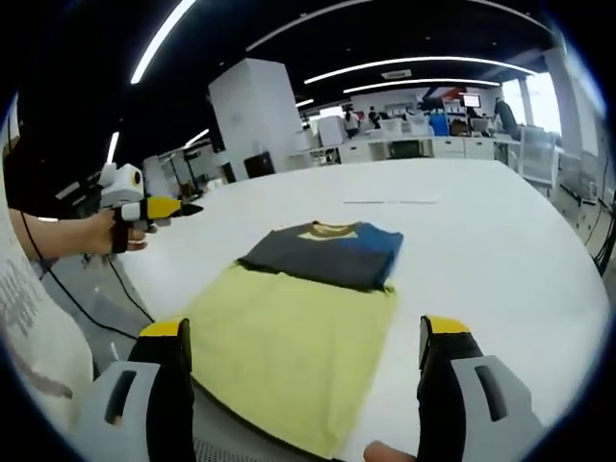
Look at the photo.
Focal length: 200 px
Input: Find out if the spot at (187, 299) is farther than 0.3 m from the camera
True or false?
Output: True.
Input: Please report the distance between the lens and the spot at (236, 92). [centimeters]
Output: 263.8 cm.
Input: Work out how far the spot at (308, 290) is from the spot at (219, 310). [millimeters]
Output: 163 mm.
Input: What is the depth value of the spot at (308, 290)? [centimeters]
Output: 32.1 cm.
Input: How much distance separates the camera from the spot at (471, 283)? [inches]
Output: 8.7 in.
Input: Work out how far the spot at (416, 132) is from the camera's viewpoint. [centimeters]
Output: 193.6 cm.
